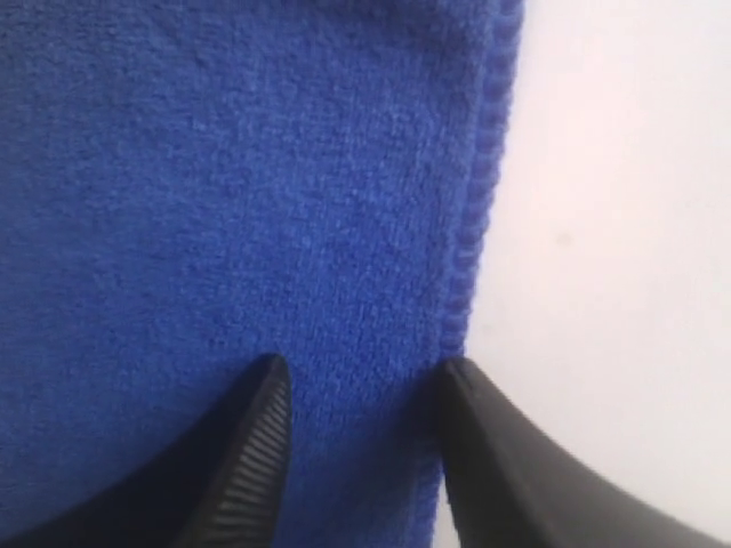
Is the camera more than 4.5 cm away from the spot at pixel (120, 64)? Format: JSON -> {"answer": true}
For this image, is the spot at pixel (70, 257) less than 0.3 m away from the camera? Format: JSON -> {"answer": true}
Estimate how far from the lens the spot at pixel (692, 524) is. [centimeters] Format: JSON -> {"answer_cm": 11.9}
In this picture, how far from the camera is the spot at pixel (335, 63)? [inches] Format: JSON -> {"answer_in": 3.7}
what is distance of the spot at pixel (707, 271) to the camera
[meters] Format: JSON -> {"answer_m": 0.103}
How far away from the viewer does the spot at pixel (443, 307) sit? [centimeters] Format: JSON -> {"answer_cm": 10.7}
